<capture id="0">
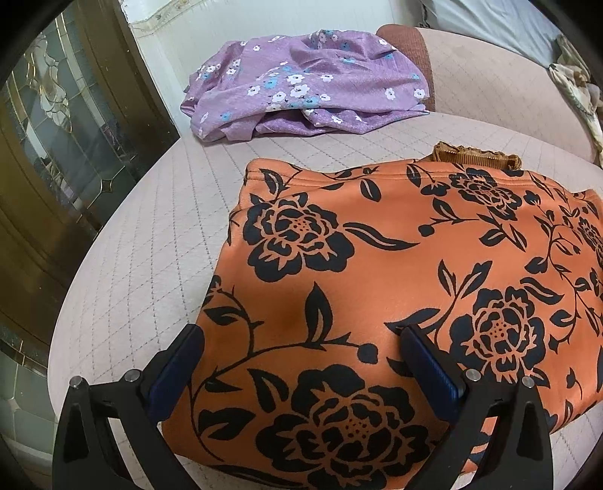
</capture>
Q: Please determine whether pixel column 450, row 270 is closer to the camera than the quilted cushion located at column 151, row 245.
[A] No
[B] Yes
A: [B]
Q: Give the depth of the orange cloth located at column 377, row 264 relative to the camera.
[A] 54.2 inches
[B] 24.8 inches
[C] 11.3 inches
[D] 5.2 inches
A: [D]
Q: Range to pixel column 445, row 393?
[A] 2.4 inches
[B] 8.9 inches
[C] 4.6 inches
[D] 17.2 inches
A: [A]
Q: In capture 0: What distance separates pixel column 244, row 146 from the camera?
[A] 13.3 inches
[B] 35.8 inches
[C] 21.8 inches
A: [A]
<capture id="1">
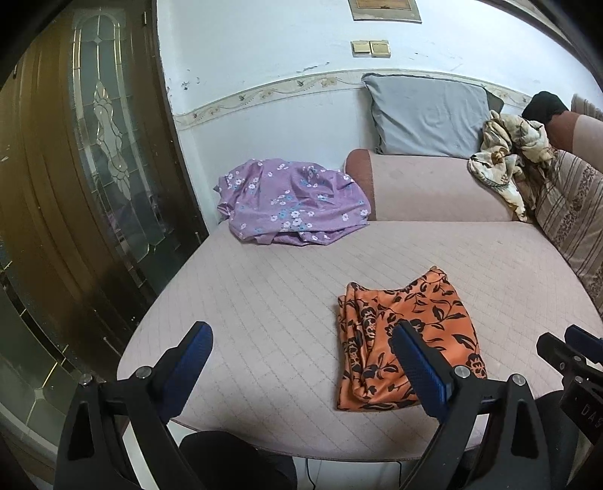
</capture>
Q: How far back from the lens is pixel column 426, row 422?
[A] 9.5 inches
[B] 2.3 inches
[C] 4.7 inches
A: [A]
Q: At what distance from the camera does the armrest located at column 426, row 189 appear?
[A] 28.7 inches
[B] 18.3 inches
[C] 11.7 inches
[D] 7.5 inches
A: [A]
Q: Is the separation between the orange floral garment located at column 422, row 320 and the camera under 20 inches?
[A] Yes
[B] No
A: [A]
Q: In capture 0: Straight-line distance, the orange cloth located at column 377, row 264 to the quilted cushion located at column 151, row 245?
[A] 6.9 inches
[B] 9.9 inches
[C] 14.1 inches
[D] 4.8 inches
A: [B]
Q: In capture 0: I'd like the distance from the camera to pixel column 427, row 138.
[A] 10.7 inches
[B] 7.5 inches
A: [A]
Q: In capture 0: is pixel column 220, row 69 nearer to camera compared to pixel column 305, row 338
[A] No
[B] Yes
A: [A]
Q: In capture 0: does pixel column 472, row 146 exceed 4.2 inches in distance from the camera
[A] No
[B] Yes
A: [B]
